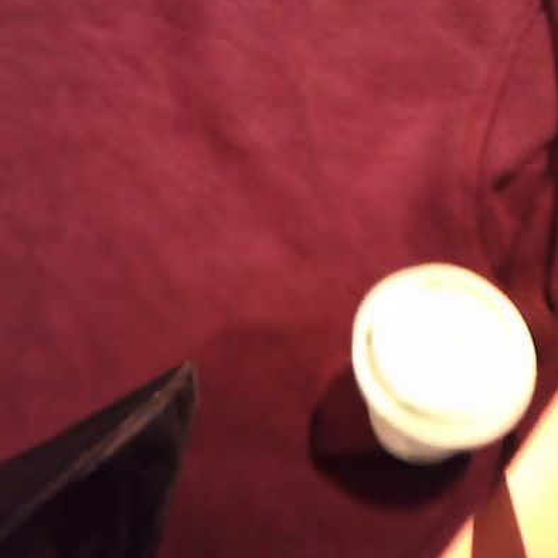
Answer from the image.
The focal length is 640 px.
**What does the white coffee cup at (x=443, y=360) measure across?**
For the white coffee cup at (x=443, y=360), the width is 3.6 cm.

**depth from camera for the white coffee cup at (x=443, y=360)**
By my estimate, the white coffee cup at (x=443, y=360) is 12.2 cm from the camera.

